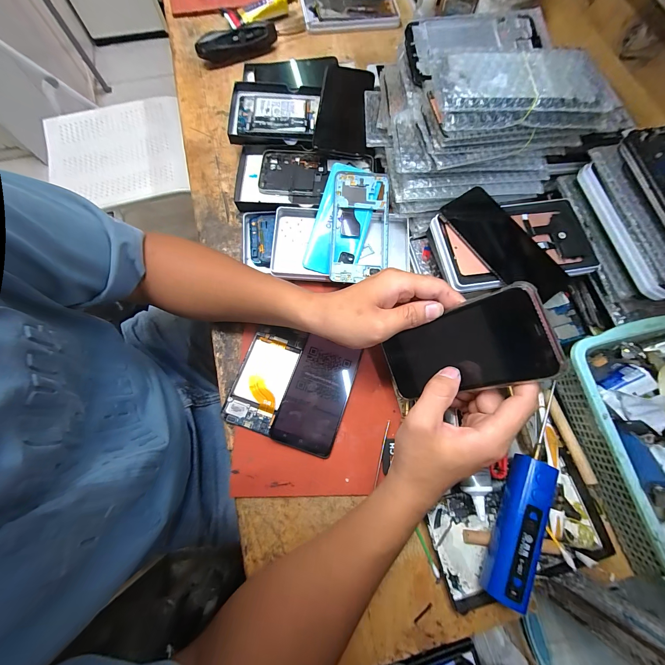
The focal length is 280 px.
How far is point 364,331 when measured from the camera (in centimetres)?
25.0

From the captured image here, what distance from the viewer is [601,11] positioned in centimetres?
35.1

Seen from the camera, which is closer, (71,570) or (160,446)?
(71,570)

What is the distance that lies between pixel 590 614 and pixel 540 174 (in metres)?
0.45

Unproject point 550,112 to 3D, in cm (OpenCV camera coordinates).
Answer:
(21.5, -21.7, 27.9)

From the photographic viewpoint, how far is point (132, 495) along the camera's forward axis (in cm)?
26.3

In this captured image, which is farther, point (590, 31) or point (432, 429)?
point (590, 31)

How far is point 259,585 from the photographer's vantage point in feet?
0.85

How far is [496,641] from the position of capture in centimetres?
34.8

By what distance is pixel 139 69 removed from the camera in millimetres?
1423

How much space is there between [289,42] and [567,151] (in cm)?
50.4

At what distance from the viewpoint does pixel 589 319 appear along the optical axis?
366 millimetres

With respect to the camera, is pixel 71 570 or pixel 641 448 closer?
pixel 71 570

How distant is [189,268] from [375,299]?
21.0 centimetres

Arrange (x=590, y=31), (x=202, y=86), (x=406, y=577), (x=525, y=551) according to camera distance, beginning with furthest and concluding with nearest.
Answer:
(x=202, y=86), (x=590, y=31), (x=406, y=577), (x=525, y=551)

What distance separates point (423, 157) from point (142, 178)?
2.534 feet

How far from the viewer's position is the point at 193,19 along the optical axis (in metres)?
0.51

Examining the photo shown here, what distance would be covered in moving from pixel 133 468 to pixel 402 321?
29.0 cm

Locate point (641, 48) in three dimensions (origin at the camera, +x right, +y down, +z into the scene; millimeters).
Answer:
(351, -322, 320)

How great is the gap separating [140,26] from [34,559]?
1970 mm

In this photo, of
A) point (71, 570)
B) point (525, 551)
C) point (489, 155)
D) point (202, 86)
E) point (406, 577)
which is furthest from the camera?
point (202, 86)

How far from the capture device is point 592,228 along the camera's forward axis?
33.9cm

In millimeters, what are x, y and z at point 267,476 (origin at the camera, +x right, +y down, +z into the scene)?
(-72, 159, 311)
